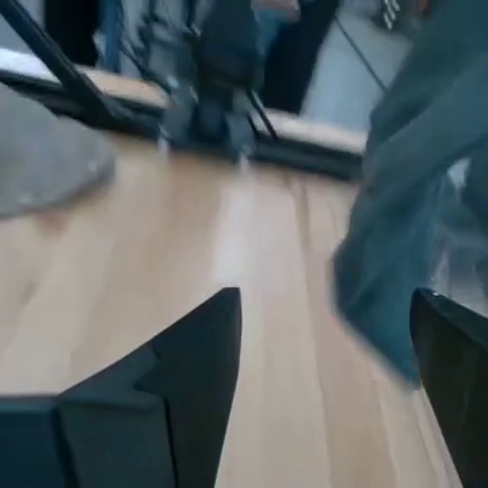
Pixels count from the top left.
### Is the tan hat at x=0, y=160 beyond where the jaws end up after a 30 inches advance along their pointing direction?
no

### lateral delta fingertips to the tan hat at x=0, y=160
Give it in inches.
left 11.1 inches

